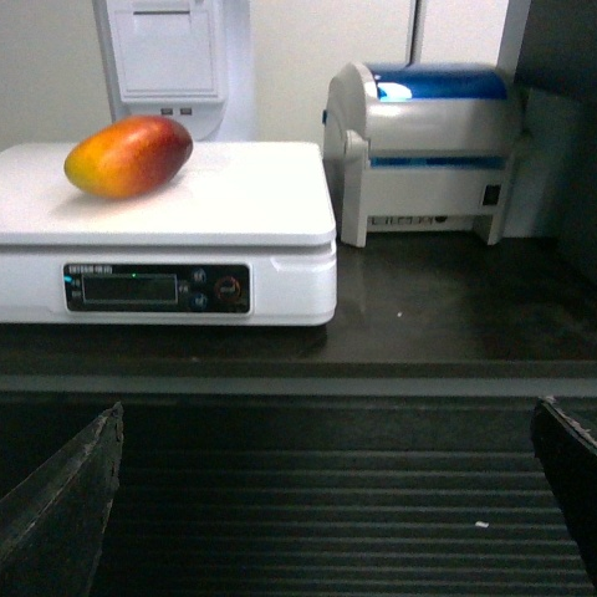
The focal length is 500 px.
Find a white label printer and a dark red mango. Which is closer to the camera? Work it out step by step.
White label printer: pixel (428, 149), depth ≈ 48.8 cm
Dark red mango: pixel (131, 154), depth ≈ 38.0 cm
Comparison: 38.0 < 48.8
Closer to the camera: dark red mango
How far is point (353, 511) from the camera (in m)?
0.435
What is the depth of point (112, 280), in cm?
35.5
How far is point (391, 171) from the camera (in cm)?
49.4
